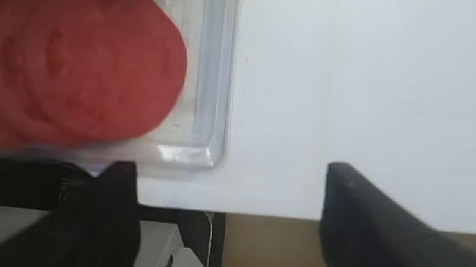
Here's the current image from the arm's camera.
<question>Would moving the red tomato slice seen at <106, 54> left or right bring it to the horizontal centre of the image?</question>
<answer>Right.</answer>
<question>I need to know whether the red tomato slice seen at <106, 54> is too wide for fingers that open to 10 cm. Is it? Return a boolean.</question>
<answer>False</answer>
